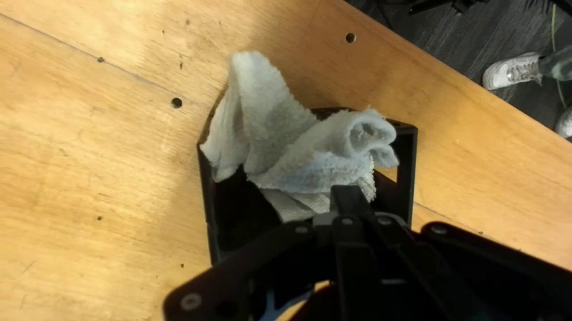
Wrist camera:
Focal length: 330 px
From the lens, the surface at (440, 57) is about 124.4cm away.
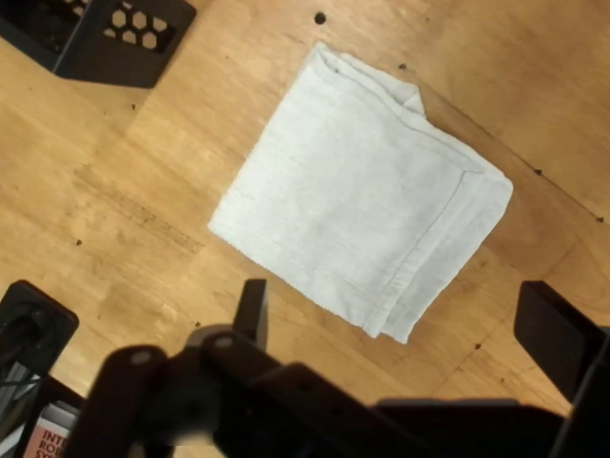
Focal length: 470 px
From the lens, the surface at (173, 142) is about 41.6cm away.
